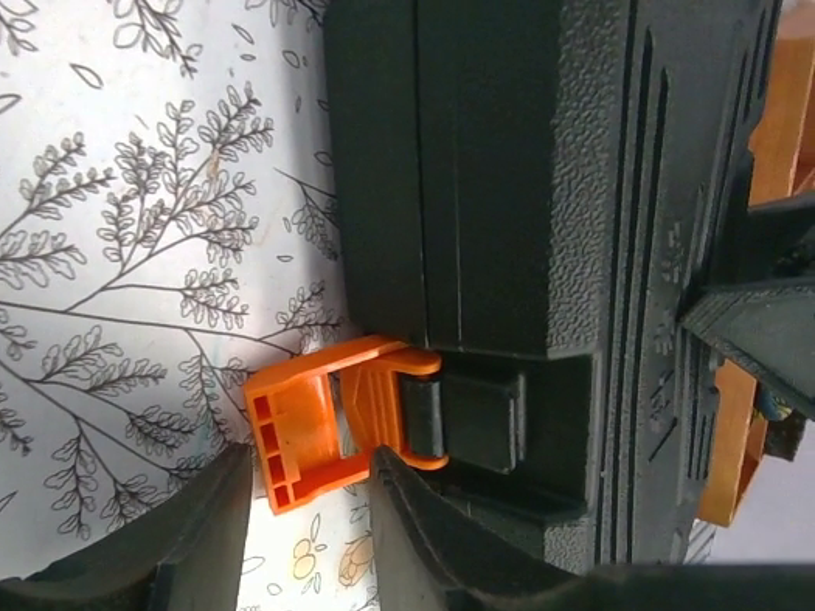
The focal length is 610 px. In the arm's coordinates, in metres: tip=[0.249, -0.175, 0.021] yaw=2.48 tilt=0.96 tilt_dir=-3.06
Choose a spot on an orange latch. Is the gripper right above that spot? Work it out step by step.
Orange latch: at (289, 396)
Where the gripper would land: (293, 450)
Error right in the picture ≈ 0.000 m
Error up in the picture ≈ 0.014 m
Picture right, in the arm's axes = (cos(yaw), sin(yaw)) = (cos(2.48), sin(2.48)) = (-0.789, 0.614)
Picture up, in the arm's axes = (-sin(yaw), cos(yaw)) = (-0.614, -0.789)
Move = error right * picture right + error up * picture up = 0.000 * (-0.789, 0.614) + 0.014 * (-0.614, -0.789) = (-0.009, -0.011) m
Goal = tip + move = (0.249, -0.175) + (-0.009, -0.011) = (0.240, -0.186) m
Distance to move = sqrt((-0.009)^2 + (-0.011)^2) = 0.014 m
Lined up (within 0.02 m)? 0.014 < 0.02, so yes
